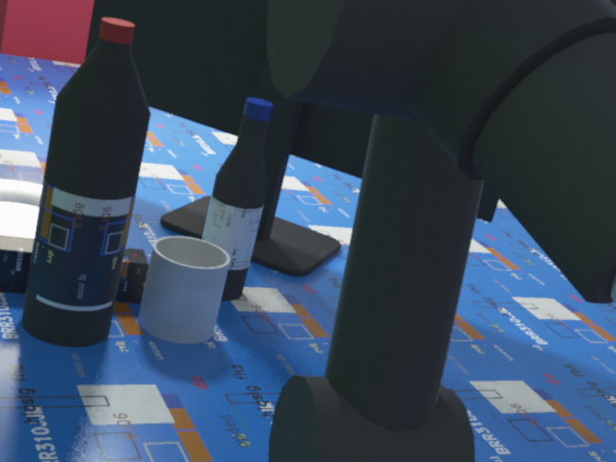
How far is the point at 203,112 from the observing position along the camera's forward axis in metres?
1.327

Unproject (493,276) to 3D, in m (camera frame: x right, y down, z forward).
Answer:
(0.269, 0.067, 1.432)

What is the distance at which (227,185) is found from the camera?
1.086m

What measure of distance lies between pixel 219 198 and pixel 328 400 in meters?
0.462

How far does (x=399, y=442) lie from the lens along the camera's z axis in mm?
675

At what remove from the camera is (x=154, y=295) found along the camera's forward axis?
3.284ft

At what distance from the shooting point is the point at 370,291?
66.8cm

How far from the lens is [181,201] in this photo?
141.5 centimetres

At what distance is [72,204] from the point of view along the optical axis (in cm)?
89.6

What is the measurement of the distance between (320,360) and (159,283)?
193 mm

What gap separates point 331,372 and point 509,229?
1.039 meters

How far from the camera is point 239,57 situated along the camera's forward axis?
128.9 cm

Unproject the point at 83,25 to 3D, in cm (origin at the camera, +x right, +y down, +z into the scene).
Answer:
(-47.2, -43.2, 205.4)

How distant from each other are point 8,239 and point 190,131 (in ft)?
2.553

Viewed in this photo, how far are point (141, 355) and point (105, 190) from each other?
17.6 cm

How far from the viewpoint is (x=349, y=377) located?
67.9 centimetres

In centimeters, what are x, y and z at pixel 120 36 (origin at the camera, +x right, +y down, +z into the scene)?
(-16.8, -17.4, 87.4)
